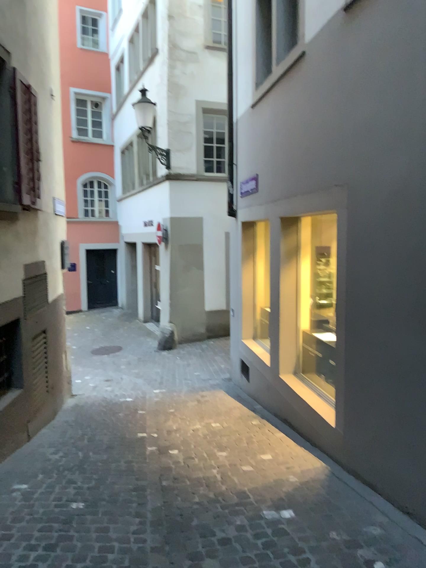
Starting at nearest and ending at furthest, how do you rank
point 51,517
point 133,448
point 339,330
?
point 51,517 → point 339,330 → point 133,448

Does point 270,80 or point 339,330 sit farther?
point 270,80

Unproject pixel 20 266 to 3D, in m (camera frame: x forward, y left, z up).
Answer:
(4.27, 1.74, 0.10)

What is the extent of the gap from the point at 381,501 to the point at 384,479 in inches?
5.5

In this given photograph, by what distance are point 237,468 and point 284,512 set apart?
2.82ft

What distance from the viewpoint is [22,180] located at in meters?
4.41

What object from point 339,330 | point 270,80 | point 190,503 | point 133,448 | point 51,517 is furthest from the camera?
point 270,80

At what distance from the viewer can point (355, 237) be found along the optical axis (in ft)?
11.0

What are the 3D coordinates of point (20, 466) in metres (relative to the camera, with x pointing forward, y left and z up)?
(3.75, 1.53, -1.50)

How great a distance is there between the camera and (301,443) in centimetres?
422

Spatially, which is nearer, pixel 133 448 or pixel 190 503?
pixel 190 503

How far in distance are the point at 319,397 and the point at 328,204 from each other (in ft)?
5.80

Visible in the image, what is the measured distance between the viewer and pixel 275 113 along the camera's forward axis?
16.0 ft

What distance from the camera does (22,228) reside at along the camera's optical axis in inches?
168

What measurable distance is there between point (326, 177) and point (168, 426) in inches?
114

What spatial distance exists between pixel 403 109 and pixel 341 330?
5.23 ft

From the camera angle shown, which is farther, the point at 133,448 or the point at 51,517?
the point at 133,448

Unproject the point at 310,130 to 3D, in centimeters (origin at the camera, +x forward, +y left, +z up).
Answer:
(408, -85, 127)

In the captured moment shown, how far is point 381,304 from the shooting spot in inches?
119

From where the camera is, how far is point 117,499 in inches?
126

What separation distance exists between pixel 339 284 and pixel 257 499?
5.28 feet

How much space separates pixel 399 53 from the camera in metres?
2.74

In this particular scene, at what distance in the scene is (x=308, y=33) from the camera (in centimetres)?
400
